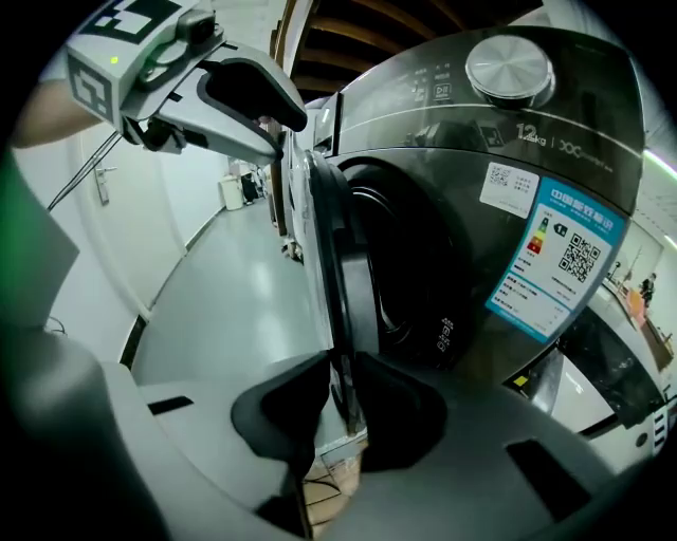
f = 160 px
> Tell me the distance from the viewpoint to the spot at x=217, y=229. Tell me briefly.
It's roughly 85.9 inches from the lens.
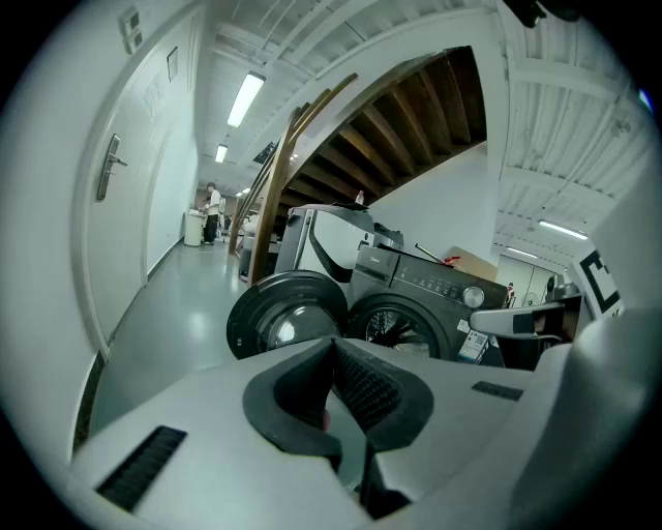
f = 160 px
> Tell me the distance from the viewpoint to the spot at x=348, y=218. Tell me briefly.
It's roughly 40.3 inches from the lens.
